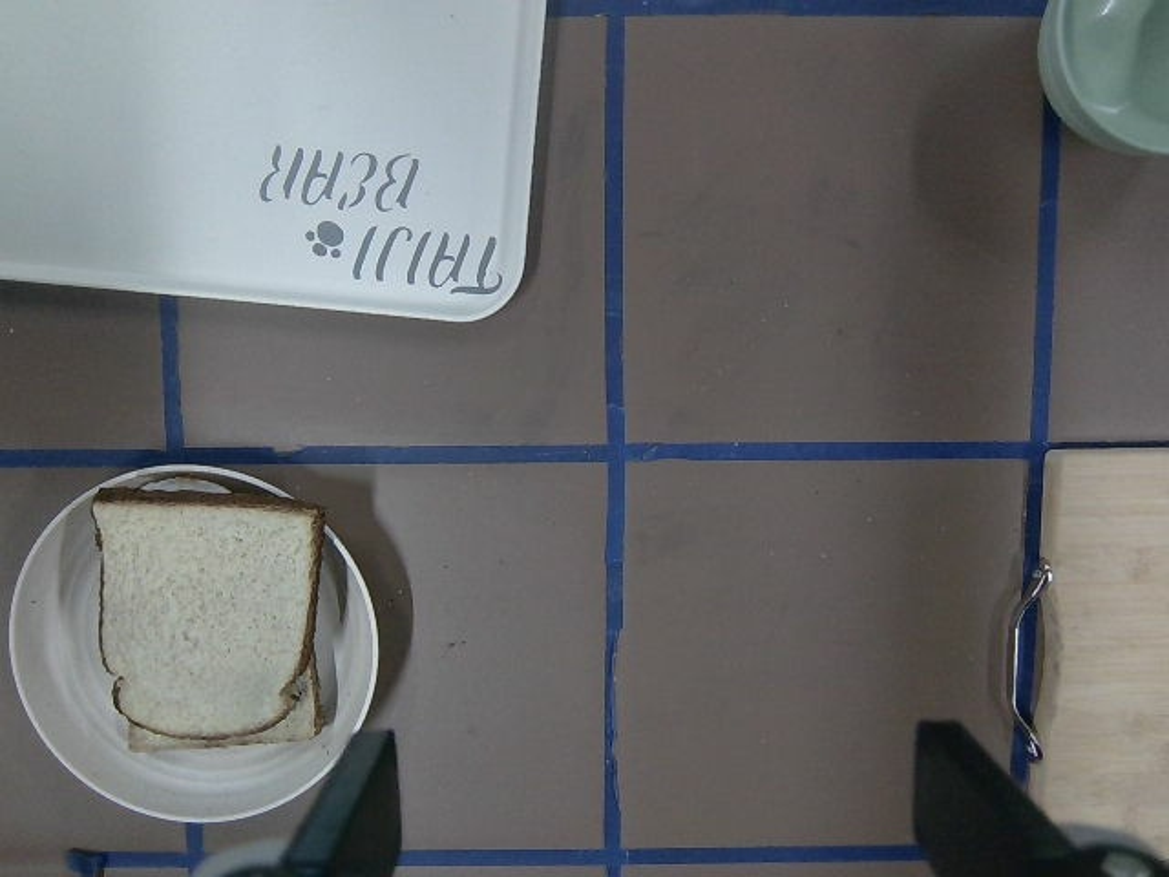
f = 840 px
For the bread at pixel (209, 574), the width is 0.11 meters.
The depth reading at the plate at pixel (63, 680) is 0.48 meters.
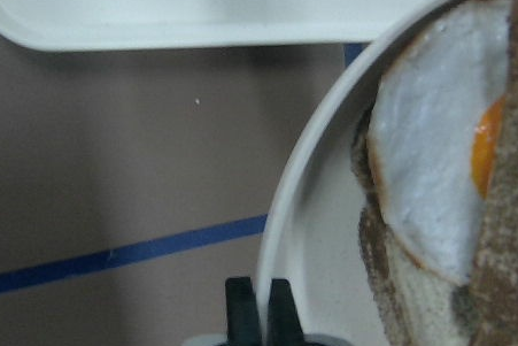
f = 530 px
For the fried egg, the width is 0.04 meters.
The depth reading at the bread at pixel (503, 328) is 0.16 meters.
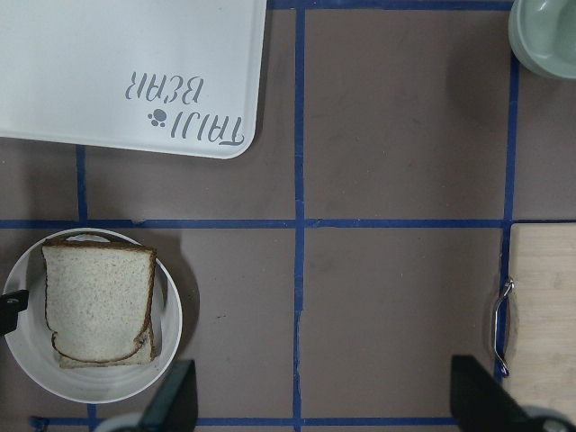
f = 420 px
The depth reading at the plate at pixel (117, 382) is 0.49 meters.
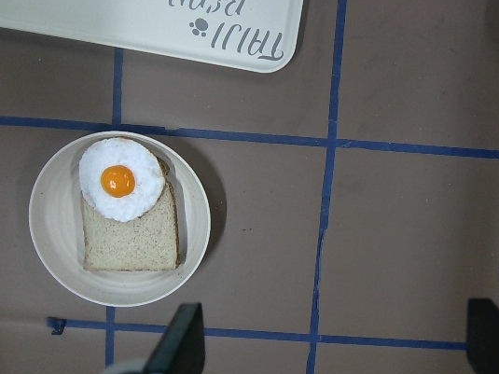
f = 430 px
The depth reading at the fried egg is 0.47 meters.
